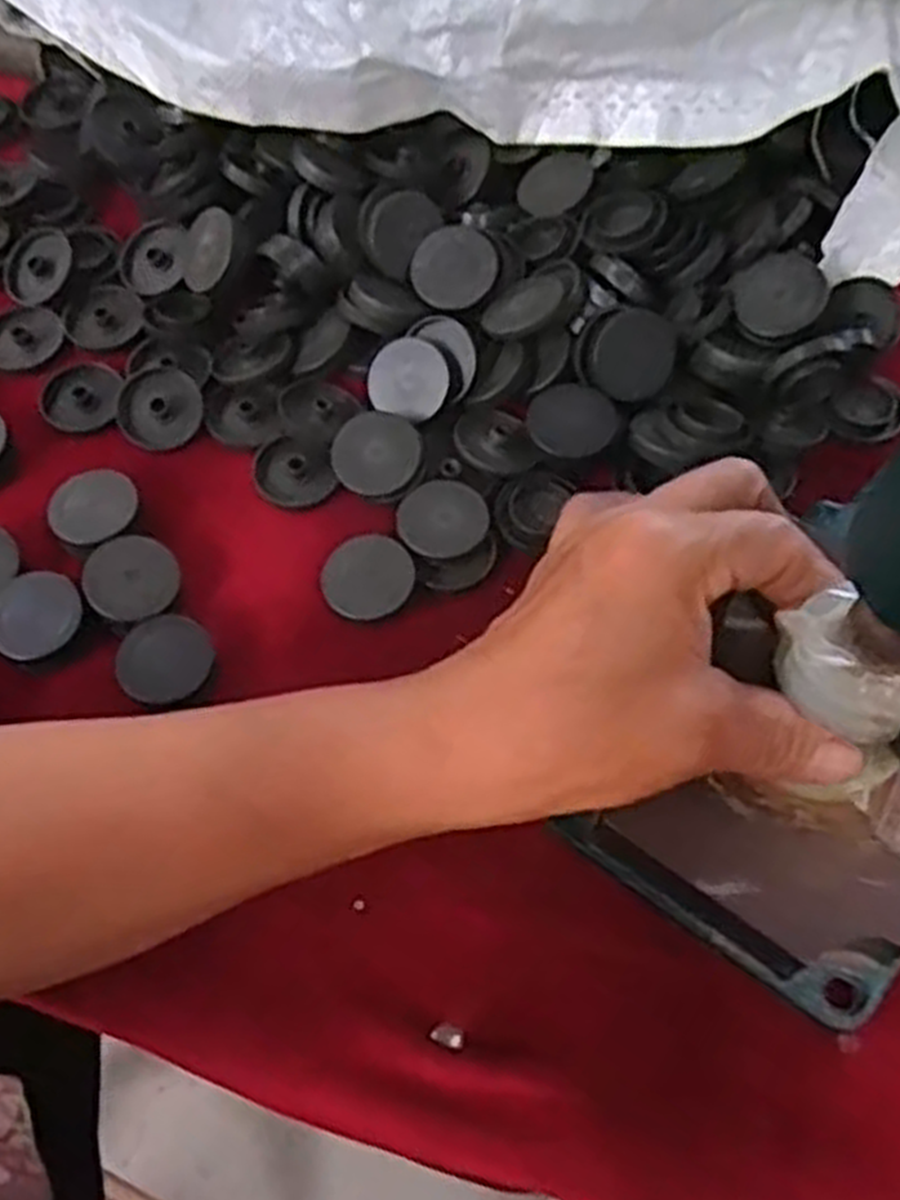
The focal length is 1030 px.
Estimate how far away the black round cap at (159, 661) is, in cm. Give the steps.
Edge pixels: (113, 661), (215, 661)
True size ≈ 3.4 cm
Apparent size = 215 - 113 = 102 px
Depth = focal length * true size / apparent size = 1030 * 3.4 / 102 = 34.3 cm
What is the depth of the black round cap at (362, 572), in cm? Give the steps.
Edge pixels: (319, 577), (416, 577)
True size ≈ 3.4 cm
Apparent size = 416 - 319 = 97 px
Depth = focal length * true size / apparent size = 1030 * 3.4 / 97 = 36.1 cm
